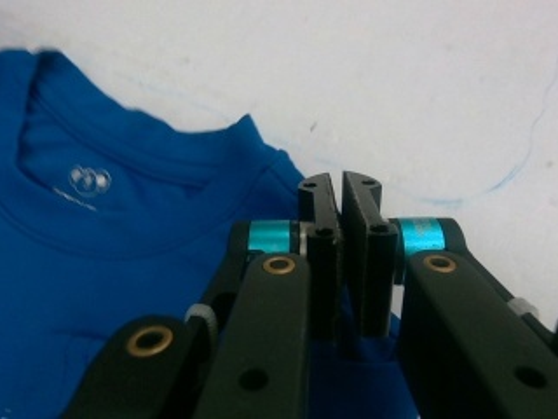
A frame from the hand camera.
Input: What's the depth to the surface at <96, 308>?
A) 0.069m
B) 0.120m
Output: B
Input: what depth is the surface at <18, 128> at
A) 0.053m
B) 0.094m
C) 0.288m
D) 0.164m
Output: D
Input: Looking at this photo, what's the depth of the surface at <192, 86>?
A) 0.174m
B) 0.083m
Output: A
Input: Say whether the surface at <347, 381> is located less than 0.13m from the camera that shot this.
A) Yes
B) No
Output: A
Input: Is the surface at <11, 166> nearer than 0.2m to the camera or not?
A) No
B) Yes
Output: B
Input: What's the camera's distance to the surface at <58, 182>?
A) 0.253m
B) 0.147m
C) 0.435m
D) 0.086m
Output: B
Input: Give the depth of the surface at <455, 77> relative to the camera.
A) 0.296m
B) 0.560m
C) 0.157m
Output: C
